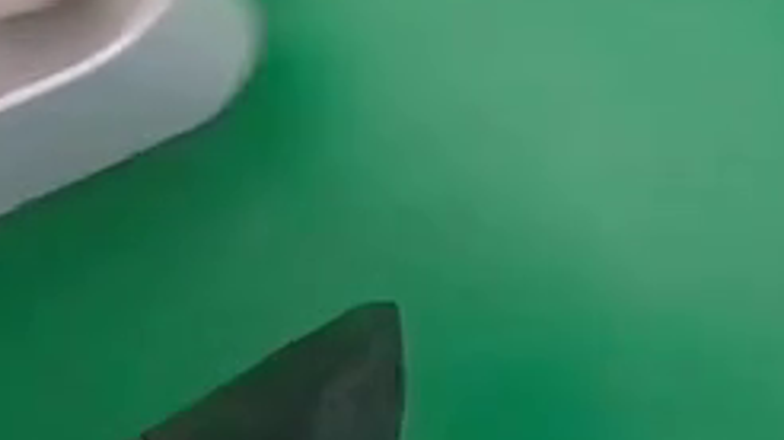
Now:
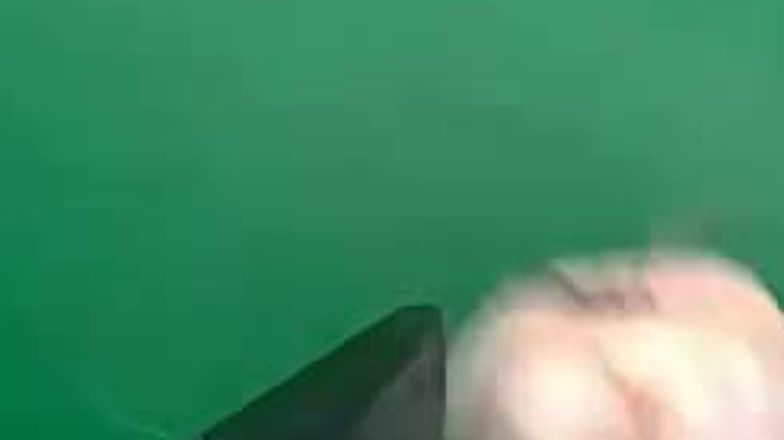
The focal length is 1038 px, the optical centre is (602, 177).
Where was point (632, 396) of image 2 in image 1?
out of view
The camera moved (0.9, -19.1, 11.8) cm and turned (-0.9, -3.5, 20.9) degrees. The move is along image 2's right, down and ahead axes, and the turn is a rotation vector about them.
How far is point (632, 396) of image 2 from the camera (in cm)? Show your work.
In image 1: out of view, so can't triangulate
Depth ≈ 11.7 cm
